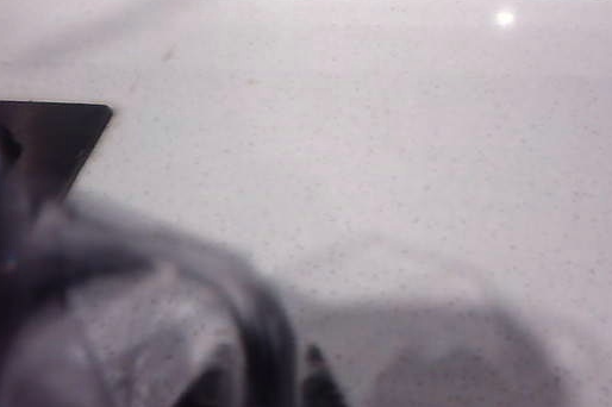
Operator: How far from the camera would you say the blurred mug located at [123, 335] is?
Options: 0.154 m | 0.293 m
Robot: 0.154 m
Operator: Is the blurred mug located at [123, 335] leftward or rightward of the gripper?
Options: right | left
Robot: left
